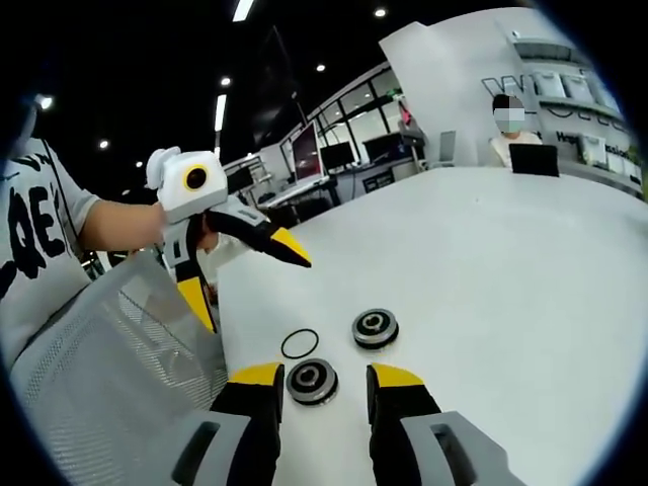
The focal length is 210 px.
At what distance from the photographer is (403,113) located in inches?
76.10

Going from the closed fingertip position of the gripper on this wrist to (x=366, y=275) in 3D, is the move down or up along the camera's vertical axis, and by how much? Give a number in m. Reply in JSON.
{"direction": "up", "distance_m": 0.036}

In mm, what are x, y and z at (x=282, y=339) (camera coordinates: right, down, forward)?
(-50, 95, 231)

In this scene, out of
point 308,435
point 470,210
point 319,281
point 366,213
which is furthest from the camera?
point 366,213

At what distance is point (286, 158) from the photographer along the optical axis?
15.094 feet

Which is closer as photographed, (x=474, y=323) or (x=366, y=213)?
(x=474, y=323)

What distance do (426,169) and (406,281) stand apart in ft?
7.817

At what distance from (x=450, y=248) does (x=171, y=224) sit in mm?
366

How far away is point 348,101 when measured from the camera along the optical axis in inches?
129.44

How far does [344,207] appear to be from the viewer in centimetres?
74.0

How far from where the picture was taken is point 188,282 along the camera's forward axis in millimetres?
163

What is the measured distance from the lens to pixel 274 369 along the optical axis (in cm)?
9.6

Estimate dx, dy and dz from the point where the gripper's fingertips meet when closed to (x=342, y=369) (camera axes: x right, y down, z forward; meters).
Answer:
(0.011, 0.037, 0.046)

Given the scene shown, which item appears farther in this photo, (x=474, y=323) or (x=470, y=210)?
(x=470, y=210)

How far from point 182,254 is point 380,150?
3.291 metres

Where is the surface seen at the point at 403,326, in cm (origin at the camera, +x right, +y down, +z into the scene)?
(7.6, 6.8, 19.3)

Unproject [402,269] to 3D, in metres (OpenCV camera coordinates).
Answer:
(0.105, 0.017, 0.281)

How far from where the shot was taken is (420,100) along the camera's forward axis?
5.785ft

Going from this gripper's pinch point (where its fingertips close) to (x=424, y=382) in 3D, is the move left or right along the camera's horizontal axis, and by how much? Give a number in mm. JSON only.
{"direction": "right", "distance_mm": 72}

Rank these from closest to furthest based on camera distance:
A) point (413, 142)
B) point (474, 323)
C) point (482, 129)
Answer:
point (474, 323) < point (482, 129) < point (413, 142)

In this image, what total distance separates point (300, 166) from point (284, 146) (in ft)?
14.158

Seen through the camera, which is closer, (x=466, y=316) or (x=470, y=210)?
(x=466, y=316)

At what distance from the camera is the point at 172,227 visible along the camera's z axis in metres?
0.179

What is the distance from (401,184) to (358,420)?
86.1 centimetres

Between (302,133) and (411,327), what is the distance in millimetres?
898

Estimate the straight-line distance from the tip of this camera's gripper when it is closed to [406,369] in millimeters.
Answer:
72

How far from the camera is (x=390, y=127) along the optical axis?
300.9cm
